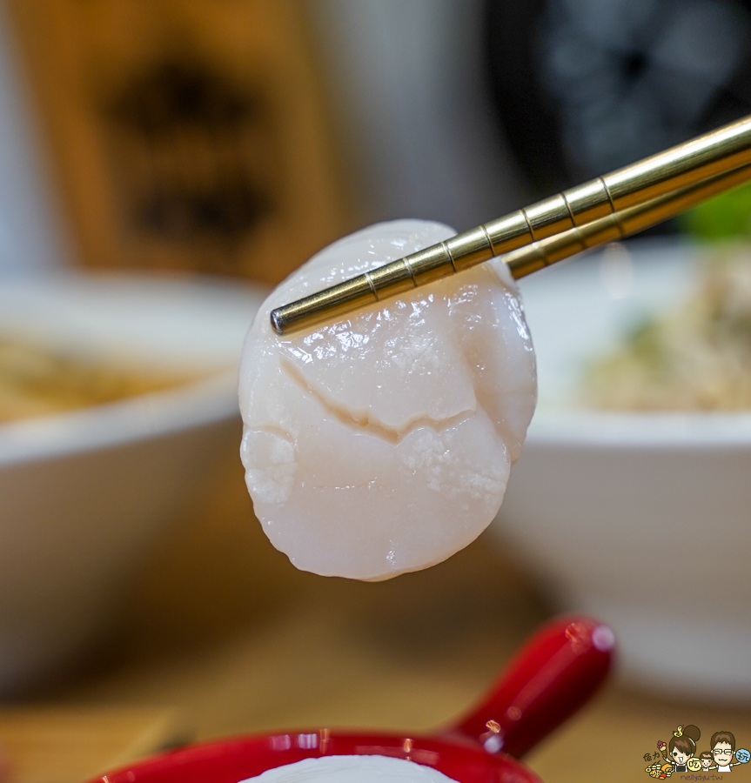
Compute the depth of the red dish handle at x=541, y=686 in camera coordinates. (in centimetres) The camera is 21.4 centimetres from the red dish handle at x=541, y=686.
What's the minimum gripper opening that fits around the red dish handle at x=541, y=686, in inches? 0.5 inches, roughly.
